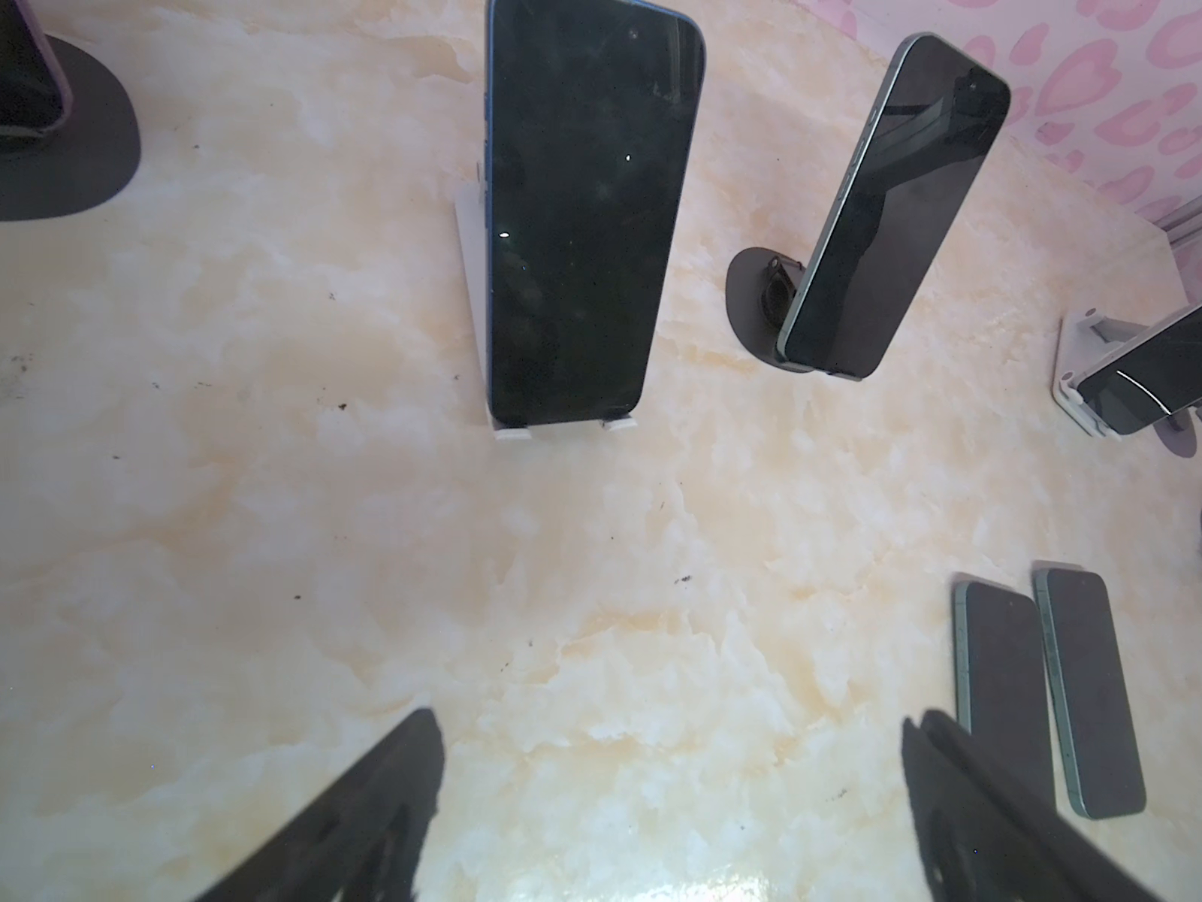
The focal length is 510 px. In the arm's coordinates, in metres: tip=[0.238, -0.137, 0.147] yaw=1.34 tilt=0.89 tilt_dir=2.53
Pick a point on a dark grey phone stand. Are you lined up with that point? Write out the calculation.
Dark grey phone stand: at (764, 276)
Where the gripper would land if lowered vertically: (528, 690)
Gap right in the picture ≈ 0.130 m
Gap up in the picture ≈ 0.229 m
Picture right, in the arm's axes = (cos(yaw), sin(yaw)) = (cos(1.34), sin(1.34)) = (0.229, 0.973)
Picture up, in the arm's axes = (-sin(yaw), cos(yaw)) = (-0.973, 0.229)
Move = gap right * picture right + gap up * picture up = 0.130 * (0.229, 0.973) + 0.229 * (-0.973, 0.229) = (-0.193, 0.179) m
Target = tip + move = (0.238, -0.137) + (-0.193, 0.179) = (0.045, 0.042) m
Distance to move = sqrt((-0.193)^2 + 0.179^2) = 0.263 m
Lined up (within 0.02 m)? 0.263 >= 0.02, so no
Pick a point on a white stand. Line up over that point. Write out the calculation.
White stand: at (469, 198)
Where the gripper would land if lowered vertically: (528, 690)
Gap right in the picture ≈ -0.050 m
Gap up in the picture ≈ 0.216 m
Picture right, in the arm's axes = (cos(yaw), sin(yaw)) = (cos(1.34), sin(1.34)) = (0.229, 0.973)
Picture up, in the arm's axes = (-sin(yaw), cos(yaw)) = (-0.973, 0.229)
Move = gap right * picture right + gap up * picture up = -0.050 * (0.229, 0.973) + 0.216 * (-0.973, 0.229) = (-0.222, 0.001) m
Target = tip + move = (0.238, -0.137) + (-0.222, 0.001) = (0.016, -0.136) m
Distance to move = sqrt((-0.222)^2 + 0.001^2) = 0.222 m
Lined up already (within 0.02 m)? 0.222 >= 0.02, so no
